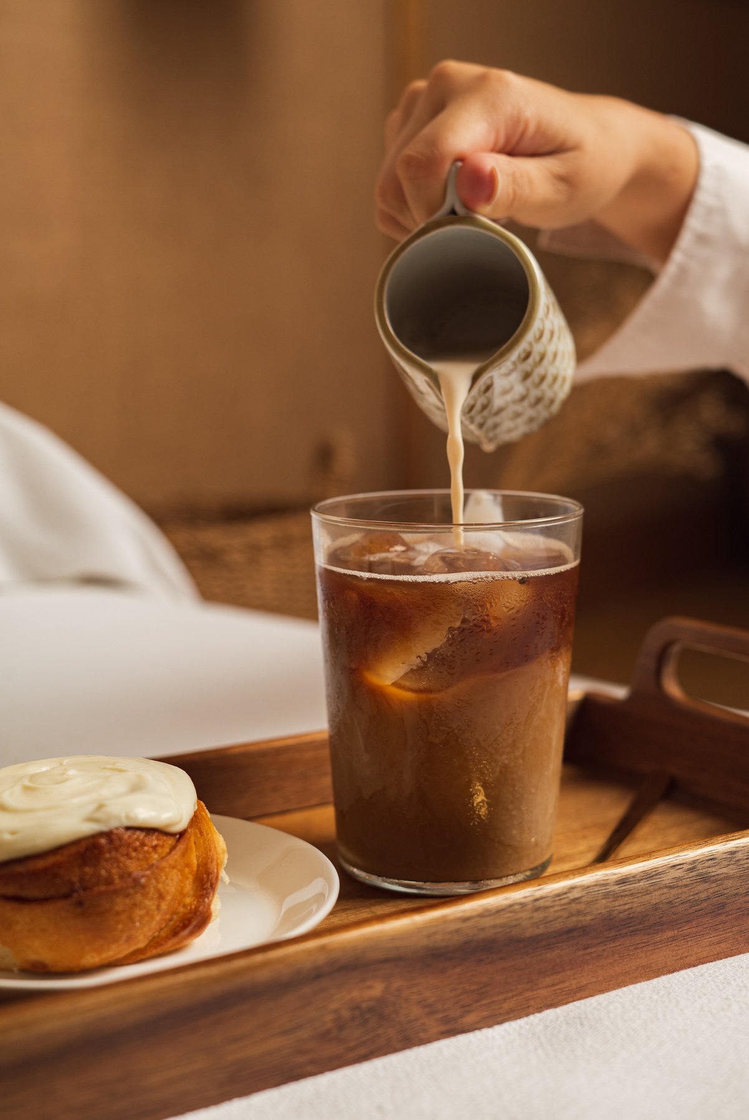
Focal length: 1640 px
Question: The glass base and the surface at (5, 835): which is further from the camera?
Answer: glass base

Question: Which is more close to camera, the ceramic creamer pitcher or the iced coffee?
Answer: iced coffee

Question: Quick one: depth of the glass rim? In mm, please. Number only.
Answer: 477

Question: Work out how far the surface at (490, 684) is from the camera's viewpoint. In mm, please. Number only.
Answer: 489

